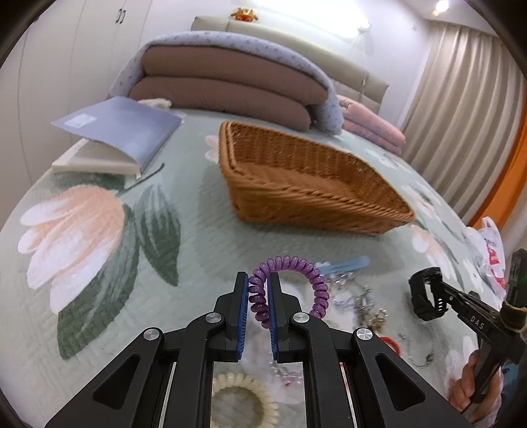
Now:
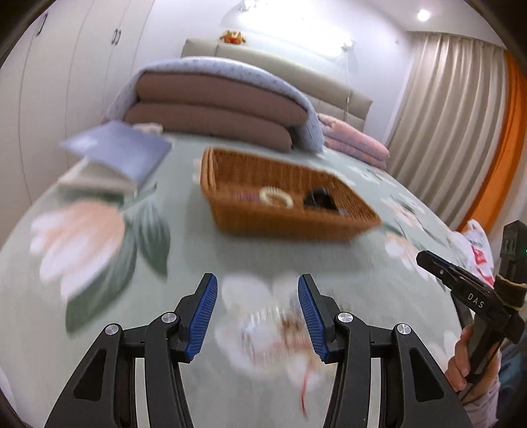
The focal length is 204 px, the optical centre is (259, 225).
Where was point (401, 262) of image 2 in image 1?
[426, 259]
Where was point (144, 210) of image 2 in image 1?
[149, 196]
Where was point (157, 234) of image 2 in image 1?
[164, 224]
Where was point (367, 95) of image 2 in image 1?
[383, 79]
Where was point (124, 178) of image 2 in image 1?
[127, 159]
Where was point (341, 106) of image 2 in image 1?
[356, 88]
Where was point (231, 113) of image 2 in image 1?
[246, 88]
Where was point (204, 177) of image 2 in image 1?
[223, 154]
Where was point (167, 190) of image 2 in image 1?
[176, 170]
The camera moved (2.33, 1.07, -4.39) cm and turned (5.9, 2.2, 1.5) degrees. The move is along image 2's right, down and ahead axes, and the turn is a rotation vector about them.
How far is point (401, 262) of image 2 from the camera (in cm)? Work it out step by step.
Match in image 1: (426, 259)
Lens distortion: too large to triangulate
Depth ≈ 33.6 cm
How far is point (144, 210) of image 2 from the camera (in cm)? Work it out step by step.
Match in image 1: (149, 196)
Lens distortion: too large to triangulate
Depth ≈ 25.2 cm
